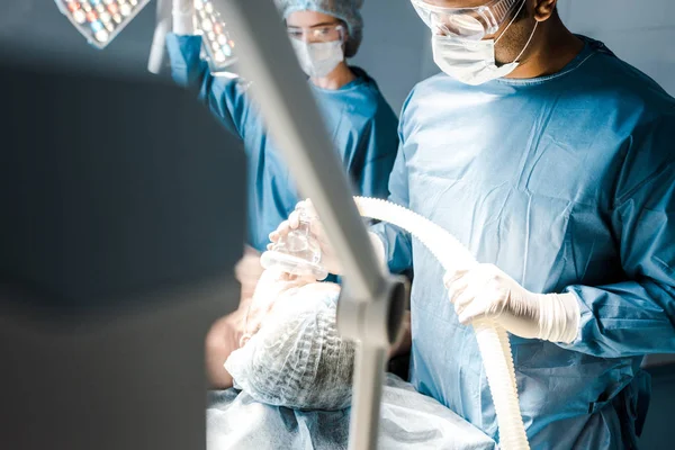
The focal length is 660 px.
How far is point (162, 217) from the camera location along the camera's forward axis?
30cm

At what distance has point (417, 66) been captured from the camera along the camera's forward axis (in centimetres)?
238

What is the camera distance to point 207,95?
7.52 feet

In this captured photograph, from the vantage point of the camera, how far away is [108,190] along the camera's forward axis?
29 cm

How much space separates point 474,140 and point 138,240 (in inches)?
52.2

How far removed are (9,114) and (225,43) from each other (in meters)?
2.09

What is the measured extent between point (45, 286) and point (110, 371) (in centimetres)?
5

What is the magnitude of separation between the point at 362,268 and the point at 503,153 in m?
1.18

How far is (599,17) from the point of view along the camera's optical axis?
2.02 metres

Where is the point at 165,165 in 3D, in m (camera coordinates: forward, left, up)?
(0.30, 0.08, 0.03)

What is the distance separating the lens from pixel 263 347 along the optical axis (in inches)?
56.8

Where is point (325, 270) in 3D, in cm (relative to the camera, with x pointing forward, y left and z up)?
(171, 3, -12)

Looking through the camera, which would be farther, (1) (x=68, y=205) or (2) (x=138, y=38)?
(2) (x=138, y=38)

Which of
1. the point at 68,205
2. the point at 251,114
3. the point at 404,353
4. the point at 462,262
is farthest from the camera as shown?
the point at 251,114

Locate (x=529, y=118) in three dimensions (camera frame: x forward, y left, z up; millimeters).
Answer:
(1472, -428, 237)

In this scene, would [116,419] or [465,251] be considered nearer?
[116,419]

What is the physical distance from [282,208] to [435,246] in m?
0.89

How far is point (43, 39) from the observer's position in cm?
32

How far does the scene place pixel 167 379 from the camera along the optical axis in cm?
32

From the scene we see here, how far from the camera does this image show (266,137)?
7.26 feet

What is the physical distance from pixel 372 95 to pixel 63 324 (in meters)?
1.95

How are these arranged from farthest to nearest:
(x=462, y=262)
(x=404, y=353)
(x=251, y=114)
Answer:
1. (x=251, y=114)
2. (x=404, y=353)
3. (x=462, y=262)
